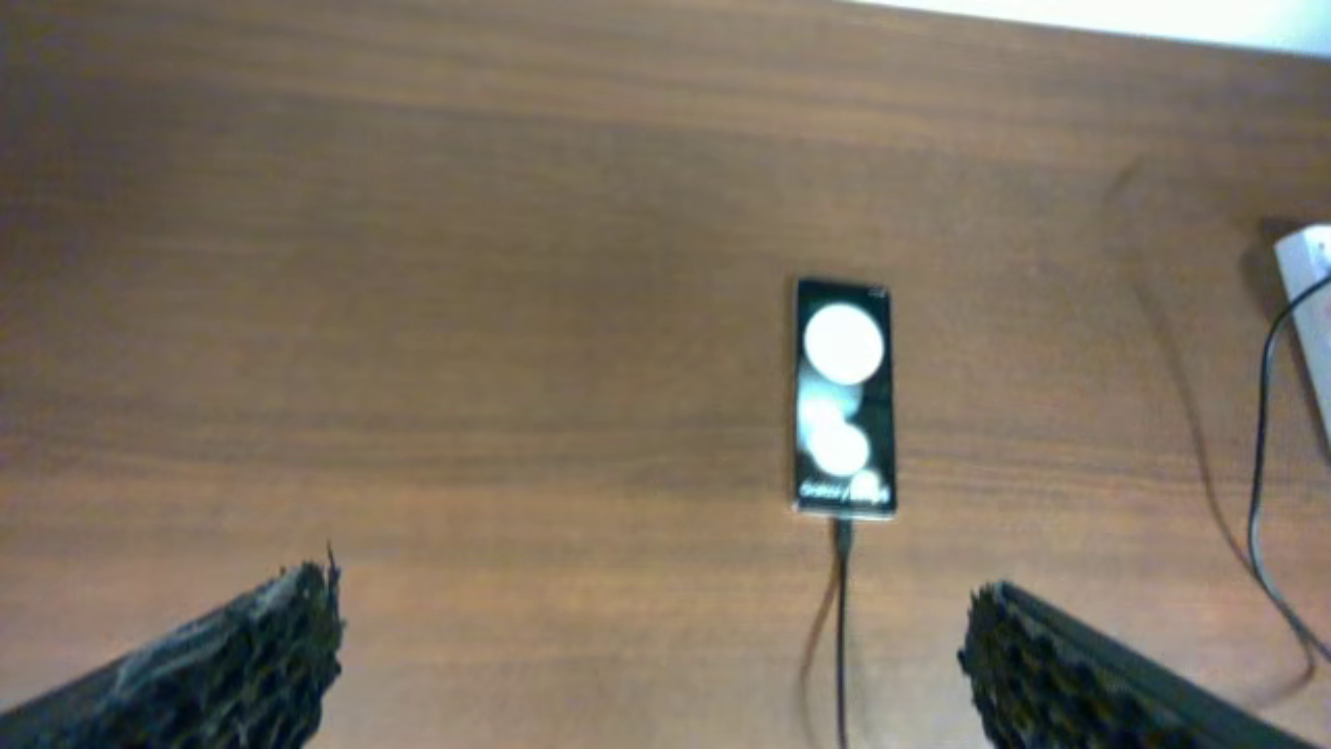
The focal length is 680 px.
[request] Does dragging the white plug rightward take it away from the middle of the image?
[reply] Yes
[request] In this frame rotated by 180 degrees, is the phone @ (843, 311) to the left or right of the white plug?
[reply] Right
